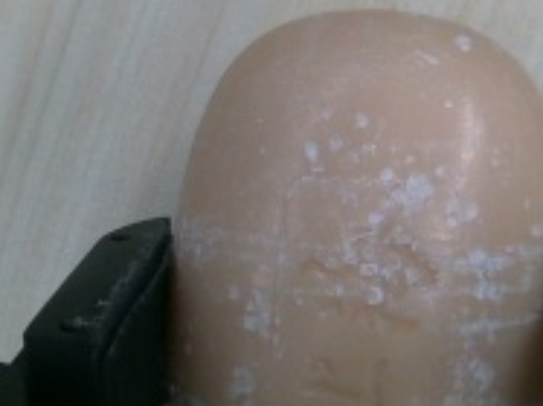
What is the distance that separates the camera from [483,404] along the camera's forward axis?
0.243 ft

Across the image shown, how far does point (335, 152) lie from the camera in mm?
74

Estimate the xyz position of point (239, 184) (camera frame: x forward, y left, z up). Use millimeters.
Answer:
(78, 4, 2)

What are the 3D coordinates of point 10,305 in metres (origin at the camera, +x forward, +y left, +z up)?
(0.144, 0.059, -0.023)

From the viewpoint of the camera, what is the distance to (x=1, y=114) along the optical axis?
147 mm

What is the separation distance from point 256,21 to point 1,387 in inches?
3.95

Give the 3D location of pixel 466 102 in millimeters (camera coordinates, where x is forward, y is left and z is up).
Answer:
(76, -24, 12)

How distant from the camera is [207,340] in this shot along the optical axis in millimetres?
78

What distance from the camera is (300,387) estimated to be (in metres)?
0.073

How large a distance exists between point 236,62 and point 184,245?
0.087 ft

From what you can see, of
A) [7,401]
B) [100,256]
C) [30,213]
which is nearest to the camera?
[7,401]

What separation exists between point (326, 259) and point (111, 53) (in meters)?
0.093

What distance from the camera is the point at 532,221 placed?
7.8 centimetres

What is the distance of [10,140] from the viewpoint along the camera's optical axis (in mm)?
146

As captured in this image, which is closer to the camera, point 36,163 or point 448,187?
point 448,187

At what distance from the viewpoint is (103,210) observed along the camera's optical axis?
14.3 centimetres

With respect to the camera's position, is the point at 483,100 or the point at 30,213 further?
the point at 30,213

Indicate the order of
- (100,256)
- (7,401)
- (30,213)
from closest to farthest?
(7,401)
(100,256)
(30,213)

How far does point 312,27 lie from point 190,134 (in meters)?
0.064

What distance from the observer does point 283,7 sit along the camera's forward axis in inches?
5.62
